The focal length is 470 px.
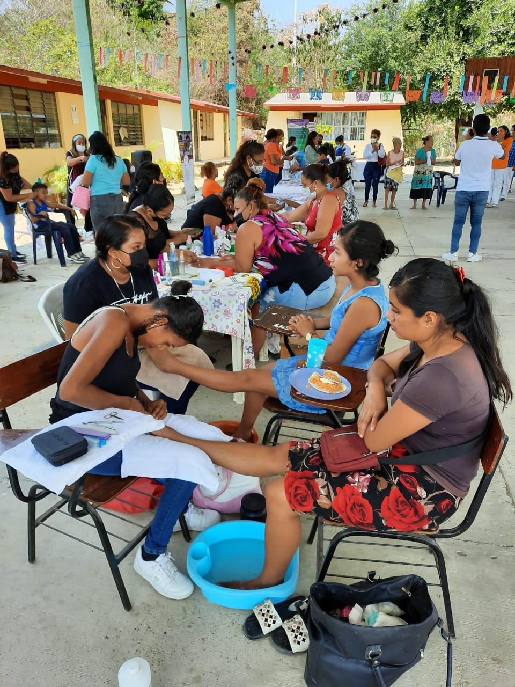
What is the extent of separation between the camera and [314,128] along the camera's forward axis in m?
13.8

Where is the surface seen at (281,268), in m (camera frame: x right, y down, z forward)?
(0.19, -0.57, 3.60)

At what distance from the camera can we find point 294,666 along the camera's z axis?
1651 mm

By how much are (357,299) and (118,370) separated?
1164mm

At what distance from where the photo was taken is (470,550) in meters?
2.15

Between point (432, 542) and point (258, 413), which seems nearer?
point (432, 542)

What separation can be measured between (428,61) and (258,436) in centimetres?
2520

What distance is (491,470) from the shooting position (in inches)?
56.2

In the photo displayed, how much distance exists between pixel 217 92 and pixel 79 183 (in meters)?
25.7

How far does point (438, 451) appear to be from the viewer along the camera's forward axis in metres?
1.53

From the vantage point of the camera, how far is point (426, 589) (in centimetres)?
145

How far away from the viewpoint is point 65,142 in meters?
12.9

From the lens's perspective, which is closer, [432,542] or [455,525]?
[432,542]

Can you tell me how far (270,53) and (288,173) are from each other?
26.3m

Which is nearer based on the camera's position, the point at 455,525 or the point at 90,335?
the point at 90,335

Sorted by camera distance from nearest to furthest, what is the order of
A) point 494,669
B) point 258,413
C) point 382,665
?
point 382,665 → point 494,669 → point 258,413

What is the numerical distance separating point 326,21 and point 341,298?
2919cm

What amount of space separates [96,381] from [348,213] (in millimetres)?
6243

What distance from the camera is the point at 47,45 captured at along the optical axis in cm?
1764

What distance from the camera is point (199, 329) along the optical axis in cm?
205

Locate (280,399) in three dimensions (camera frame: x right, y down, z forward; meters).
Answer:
(0.11, 0.28, 2.37)

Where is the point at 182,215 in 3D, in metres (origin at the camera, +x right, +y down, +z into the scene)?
(-1.60, -2.72, 10.04)

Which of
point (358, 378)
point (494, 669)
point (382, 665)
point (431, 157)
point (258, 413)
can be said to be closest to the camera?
point (382, 665)
